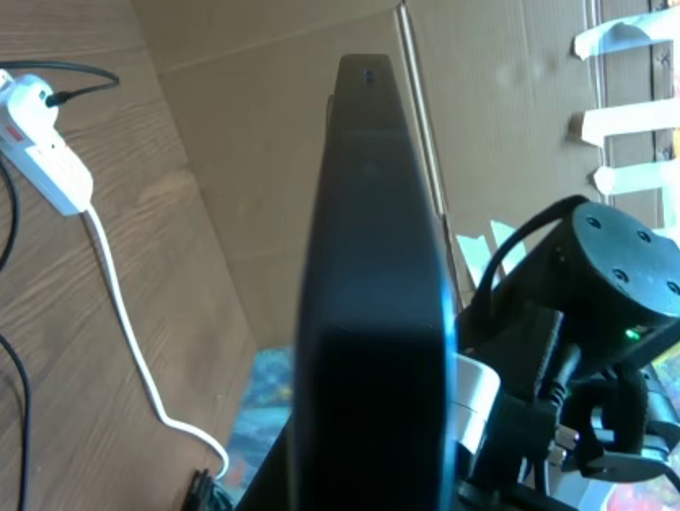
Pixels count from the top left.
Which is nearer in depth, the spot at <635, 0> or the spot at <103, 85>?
spot at <103, 85>
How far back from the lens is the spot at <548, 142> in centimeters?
96.1
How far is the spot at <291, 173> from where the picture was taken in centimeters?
100.0
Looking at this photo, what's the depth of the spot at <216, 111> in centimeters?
95.7
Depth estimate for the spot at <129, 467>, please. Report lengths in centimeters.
60.7
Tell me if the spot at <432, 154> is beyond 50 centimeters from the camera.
Yep
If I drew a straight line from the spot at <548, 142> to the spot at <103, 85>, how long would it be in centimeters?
74.7
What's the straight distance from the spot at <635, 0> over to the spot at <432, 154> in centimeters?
40.4
